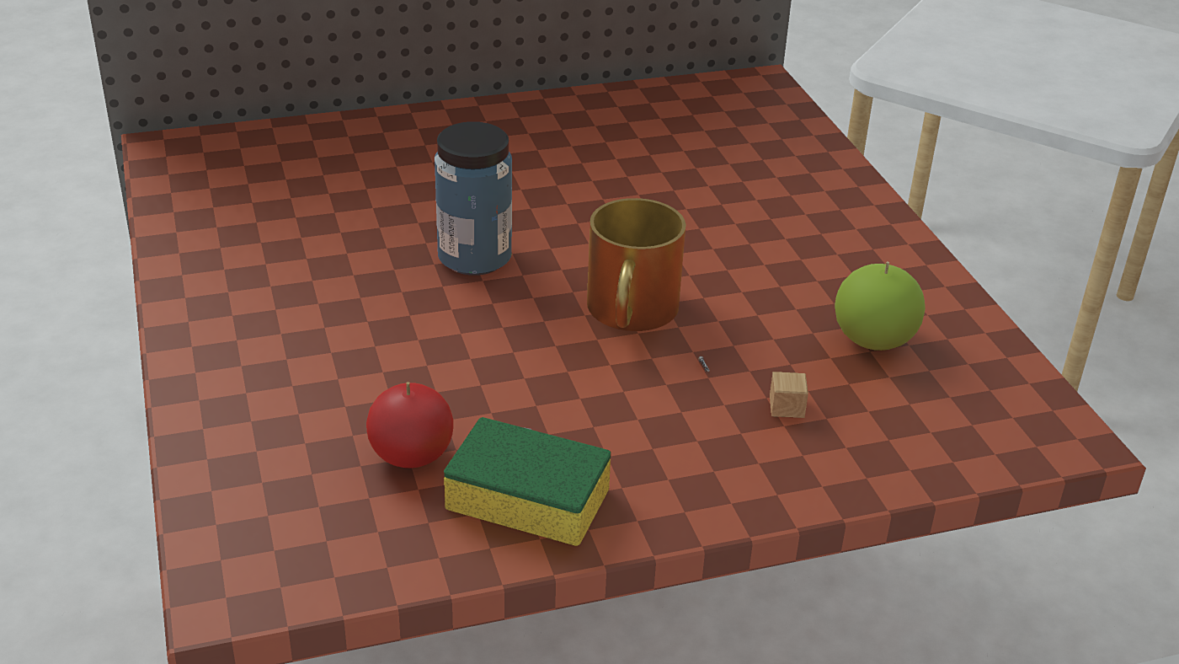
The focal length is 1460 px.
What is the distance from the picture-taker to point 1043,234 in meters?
2.60

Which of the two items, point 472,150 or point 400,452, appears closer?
point 400,452

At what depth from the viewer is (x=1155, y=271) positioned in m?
2.52

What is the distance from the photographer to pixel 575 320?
1232 mm

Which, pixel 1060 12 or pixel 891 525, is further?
pixel 1060 12

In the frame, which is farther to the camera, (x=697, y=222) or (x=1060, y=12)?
(x=1060, y=12)

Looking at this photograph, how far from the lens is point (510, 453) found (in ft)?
3.39

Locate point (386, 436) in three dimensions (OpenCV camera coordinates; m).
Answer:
(-0.145, 0.074, 1.040)

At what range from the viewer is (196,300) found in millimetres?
1237

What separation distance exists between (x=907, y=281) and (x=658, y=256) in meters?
0.20

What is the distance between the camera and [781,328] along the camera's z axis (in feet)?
4.04

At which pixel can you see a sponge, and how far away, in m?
(527, 480), 1.012 m

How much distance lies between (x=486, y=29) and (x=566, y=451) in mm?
646

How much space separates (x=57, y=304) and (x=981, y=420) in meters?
1.66

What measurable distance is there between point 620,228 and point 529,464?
11.68 inches

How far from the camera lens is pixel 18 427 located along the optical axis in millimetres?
2084

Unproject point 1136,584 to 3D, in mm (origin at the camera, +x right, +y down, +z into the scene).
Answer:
(714, 329, 1905)

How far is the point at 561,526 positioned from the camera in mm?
1006

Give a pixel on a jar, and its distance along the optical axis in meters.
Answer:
(473,198), 1.229 meters
